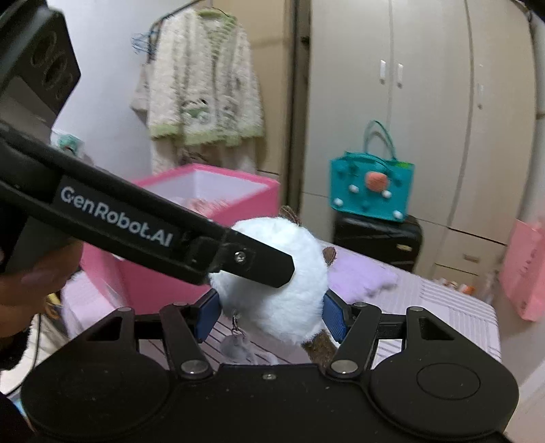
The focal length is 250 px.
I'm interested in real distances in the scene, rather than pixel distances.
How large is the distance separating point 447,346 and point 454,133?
106.7 centimetres

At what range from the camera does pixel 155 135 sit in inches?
32.96

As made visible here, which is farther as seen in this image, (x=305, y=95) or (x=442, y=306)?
(x=305, y=95)

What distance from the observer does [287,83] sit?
1.09m

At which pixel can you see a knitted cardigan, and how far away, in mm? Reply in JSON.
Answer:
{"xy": [201, 89], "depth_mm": 879}

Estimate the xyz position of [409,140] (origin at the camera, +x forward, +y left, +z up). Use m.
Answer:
(0.853, -0.564, 0.384)

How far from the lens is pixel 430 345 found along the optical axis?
5.7 cm

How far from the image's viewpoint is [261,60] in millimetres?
1068

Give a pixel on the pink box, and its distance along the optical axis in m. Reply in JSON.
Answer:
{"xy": [238, 201], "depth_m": 0.323}

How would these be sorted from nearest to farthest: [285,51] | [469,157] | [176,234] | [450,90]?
[176,234], [450,90], [469,157], [285,51]

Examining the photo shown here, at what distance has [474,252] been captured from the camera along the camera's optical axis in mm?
874

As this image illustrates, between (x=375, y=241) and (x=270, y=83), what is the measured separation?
0.90 metres

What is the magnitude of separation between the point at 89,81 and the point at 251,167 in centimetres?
108.8

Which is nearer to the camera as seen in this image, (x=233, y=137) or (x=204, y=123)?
(x=204, y=123)

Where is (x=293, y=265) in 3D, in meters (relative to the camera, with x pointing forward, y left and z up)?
(0.118, -0.012, -0.014)

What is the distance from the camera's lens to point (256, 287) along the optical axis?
12.3 cm

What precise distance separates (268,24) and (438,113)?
3.036ft

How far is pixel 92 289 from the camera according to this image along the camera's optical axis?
0.986 ft

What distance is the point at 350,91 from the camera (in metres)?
0.88
